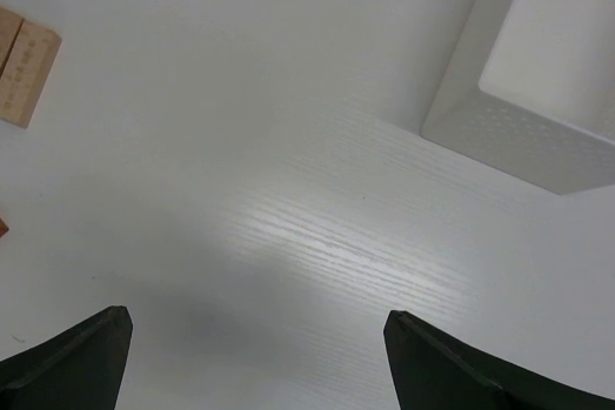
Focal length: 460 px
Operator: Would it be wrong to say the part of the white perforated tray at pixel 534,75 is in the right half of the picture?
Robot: no
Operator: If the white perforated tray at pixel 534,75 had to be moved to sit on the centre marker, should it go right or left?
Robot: left
